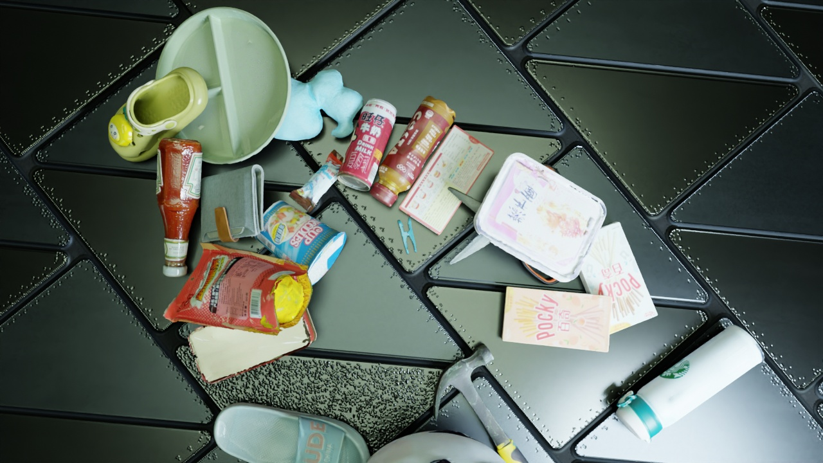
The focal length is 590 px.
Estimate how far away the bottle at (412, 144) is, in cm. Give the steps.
Endpoints: (444, 102), (378, 201)
True size ~ 18.2 cm
Size in the image = sqrt((444 - 378)**2 + (201 - 102)**2) = 119 px
Distance = focal length * true size / size in the image = 590 * 18.2 / 119 = 90.2 cm
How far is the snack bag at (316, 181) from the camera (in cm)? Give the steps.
Endpoints: (343, 158), (298, 204)
True size ~ 9.9 cm
Size in the image = sqrt((343 - 298)**2 + (204 - 158)**2) = 64 px
Distance = focal length * true size / size in the image = 590 * 9.9 / 64 = 91.3 cm
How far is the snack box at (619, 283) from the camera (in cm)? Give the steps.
Endpoints: (601, 227), (641, 322)
True size ~ 16.0 cm
Size in the image = sqrt((641 - 601)**2 + (322 - 227)**2) = 103 px
Distance = focal length * true size / size in the image = 590 * 16.0 / 103 = 91.7 cm
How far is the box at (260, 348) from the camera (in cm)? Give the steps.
Endpoints: (195, 359), (312, 320)
True size ~ 18.1 cm
Size in the image = sqrt((312 - 195)**2 + (359 - 320)**2) = 123 px
Distance = focal length * true size / size in the image = 590 * 18.1 / 123 = 86.8 cm
